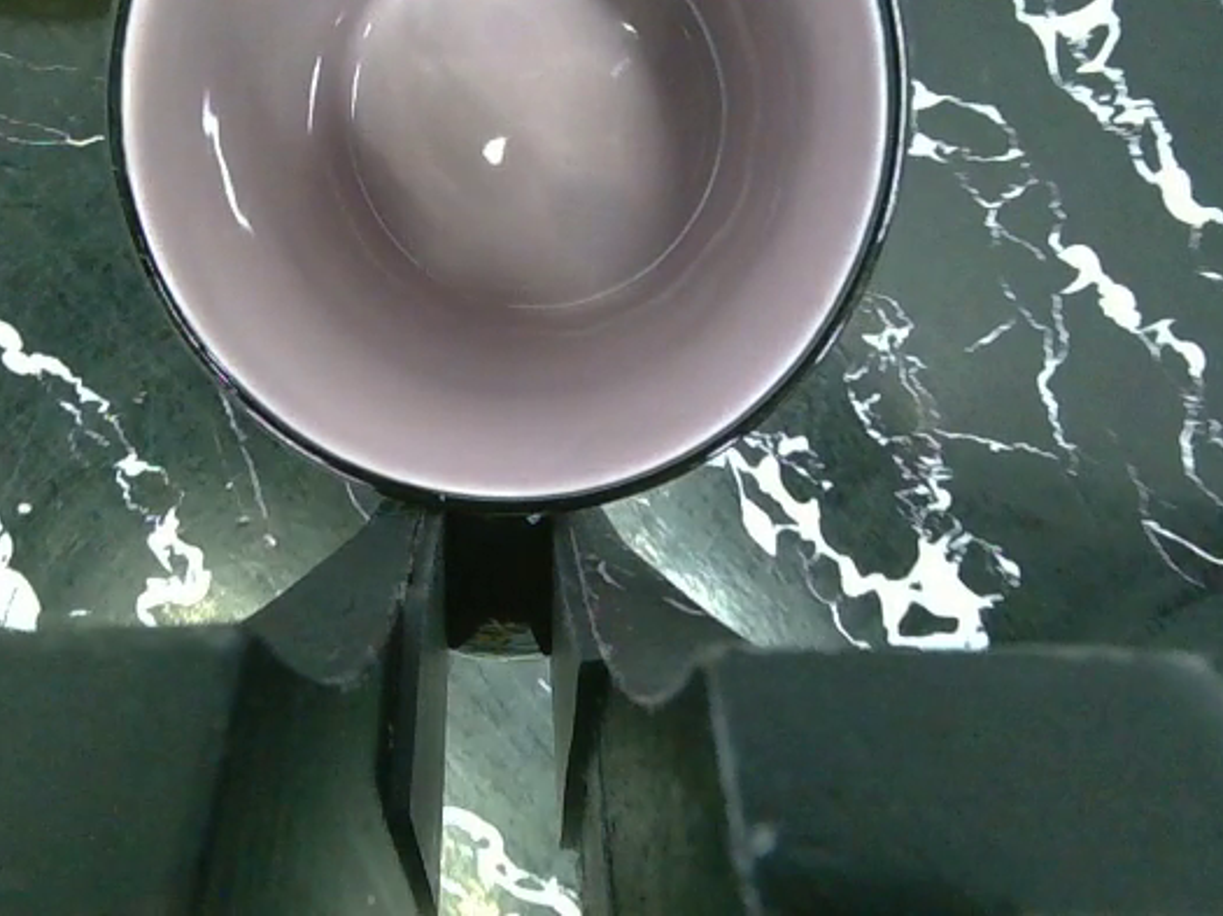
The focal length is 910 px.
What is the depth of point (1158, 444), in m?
0.25
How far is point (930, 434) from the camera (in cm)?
24.2
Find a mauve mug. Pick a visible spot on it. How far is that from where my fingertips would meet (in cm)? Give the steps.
Where the fingertips would meet: pixel (509, 483), depth ≈ 14.9 cm
Mauve mug: pixel (509, 99), depth ≈ 13.4 cm
Forward = object depth − fingertip depth = 13.4 − 14.9 = -1.5 cm
Right of the fingertips ≈ 0.0 cm
Down from the fingertips ≈ -5.8 cm
Straight-line distance = √(forward² + right² + down²) = √((-1.5)² + 0.0² + (-5.8)²) = 6.0 cm
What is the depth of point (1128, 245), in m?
0.24
